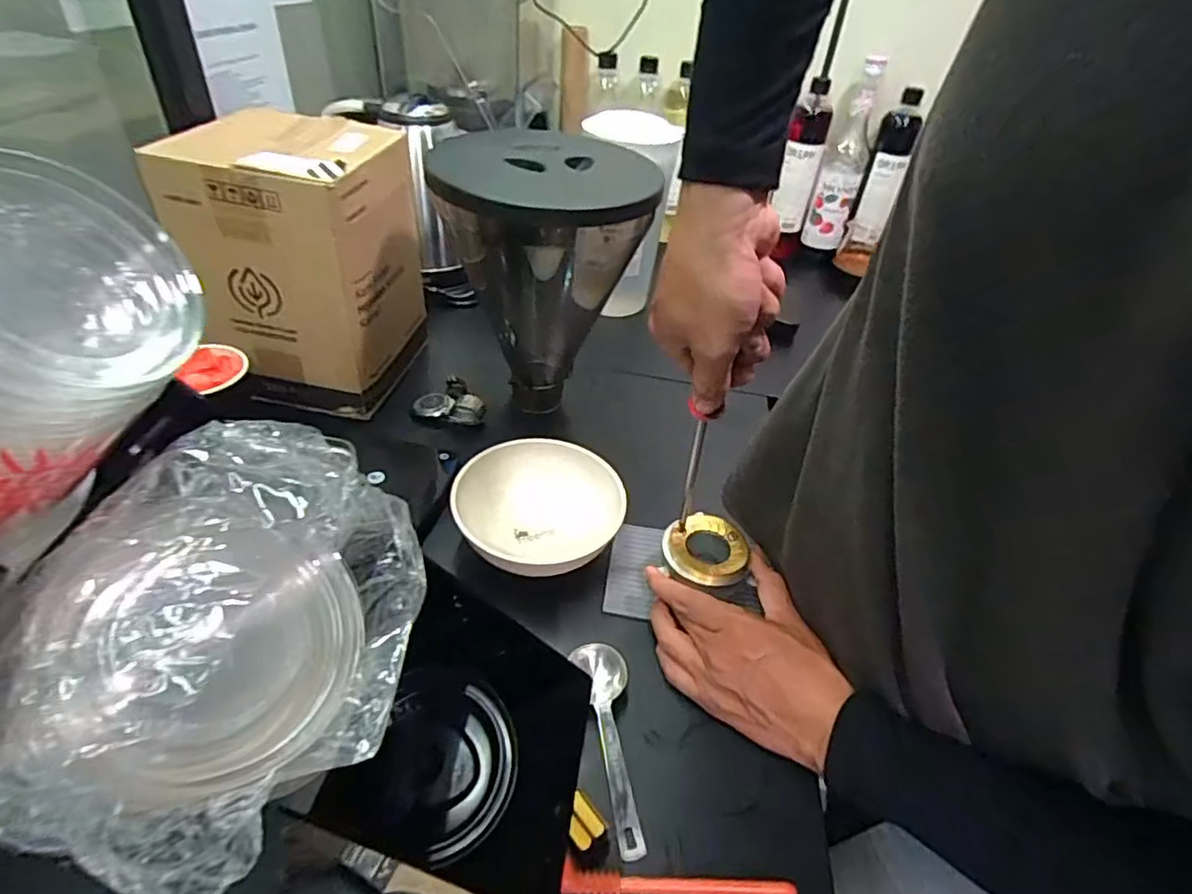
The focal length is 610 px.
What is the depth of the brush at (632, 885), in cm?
34.9
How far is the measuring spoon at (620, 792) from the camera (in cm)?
40.8
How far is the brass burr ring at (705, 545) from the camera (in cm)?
49.8
